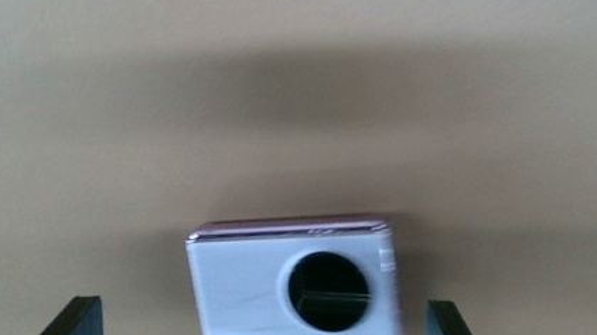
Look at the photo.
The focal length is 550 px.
distance camera the phone located at 299,327
In inches, please. A rough figure will do. Answer: Depth: 8 inches.
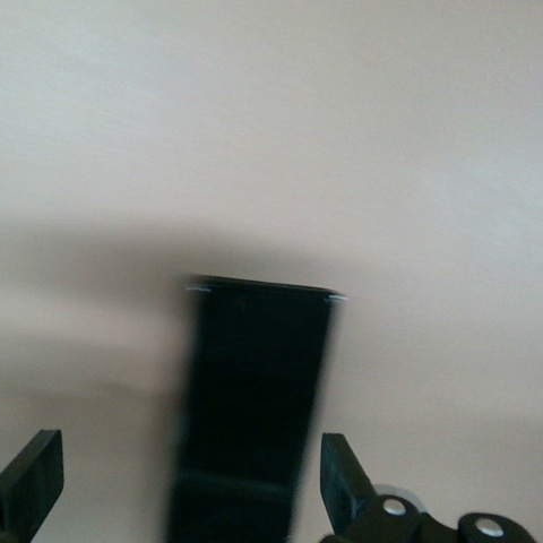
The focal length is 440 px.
distance camera the slim phone located at 251,408
In inches, please. A rough figure will do. Answer: Depth: 8 inches.
